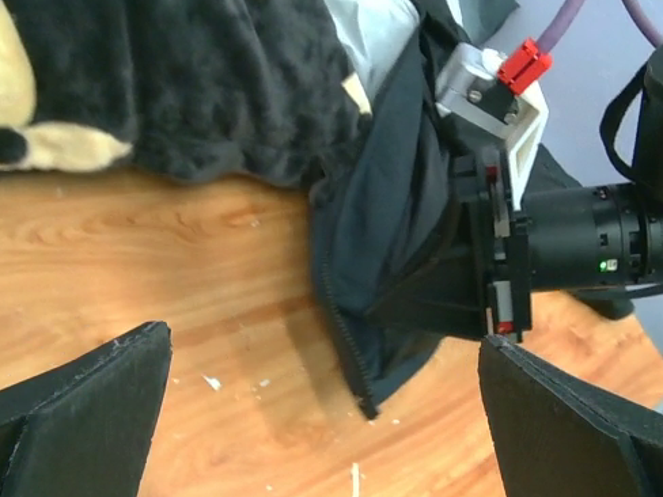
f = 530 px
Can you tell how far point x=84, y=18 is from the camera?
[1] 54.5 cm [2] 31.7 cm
2
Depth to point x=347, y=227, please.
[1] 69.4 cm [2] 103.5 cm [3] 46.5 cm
3
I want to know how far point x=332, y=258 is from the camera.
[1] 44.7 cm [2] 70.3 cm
1
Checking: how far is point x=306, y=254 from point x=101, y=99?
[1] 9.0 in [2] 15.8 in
1
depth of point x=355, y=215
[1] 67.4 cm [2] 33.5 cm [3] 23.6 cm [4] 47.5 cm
4
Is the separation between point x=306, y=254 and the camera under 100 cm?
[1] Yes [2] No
1
